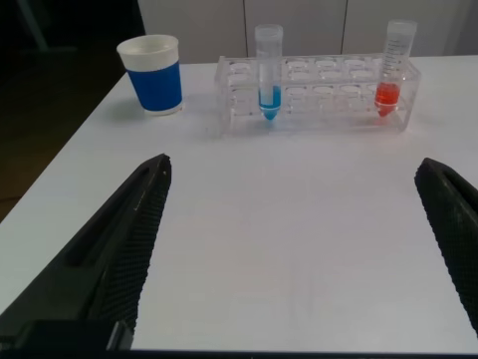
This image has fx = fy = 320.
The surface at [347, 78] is 6.1 centimetres above the work surface.
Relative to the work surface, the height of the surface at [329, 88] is 5.0 centimetres.
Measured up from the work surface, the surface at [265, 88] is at 5.7 centimetres.
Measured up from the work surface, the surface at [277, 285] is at 0.0 centimetres.
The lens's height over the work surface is 22.9 centimetres.
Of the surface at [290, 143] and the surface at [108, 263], the surface at [290, 143] is lower.
